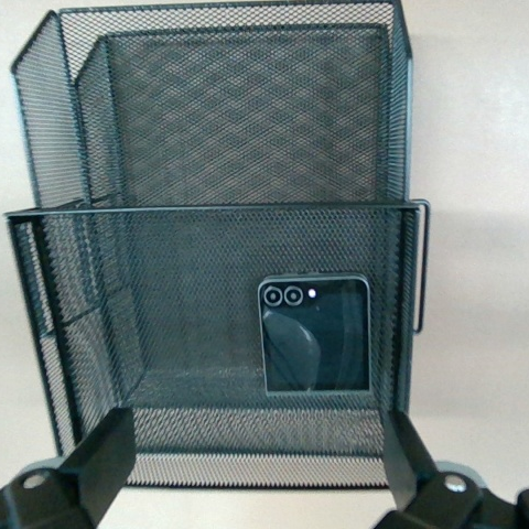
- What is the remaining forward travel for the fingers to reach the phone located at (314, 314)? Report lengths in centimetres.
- The phone located at (314, 314) is 11.7 centimetres ahead.
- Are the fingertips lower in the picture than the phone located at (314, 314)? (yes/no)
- Yes.
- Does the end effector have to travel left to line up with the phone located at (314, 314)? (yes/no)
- no
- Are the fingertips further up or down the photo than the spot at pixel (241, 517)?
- In the photo, the fingertips appear further up.
